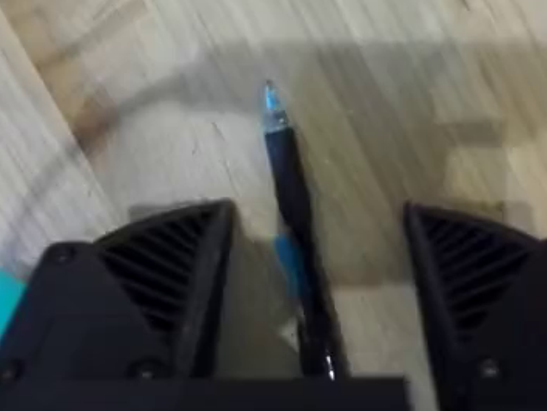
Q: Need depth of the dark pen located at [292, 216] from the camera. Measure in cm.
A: Around 20.5 centimetres.
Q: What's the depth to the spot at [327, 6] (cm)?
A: Around 19.5 centimetres.
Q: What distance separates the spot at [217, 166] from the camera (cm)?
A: Around 20.8 centimetres.
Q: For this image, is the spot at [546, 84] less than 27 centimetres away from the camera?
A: Yep.
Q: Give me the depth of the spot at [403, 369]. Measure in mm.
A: Around 220 millimetres.
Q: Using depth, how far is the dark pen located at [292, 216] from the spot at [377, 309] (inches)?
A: Around 1.9 inches.
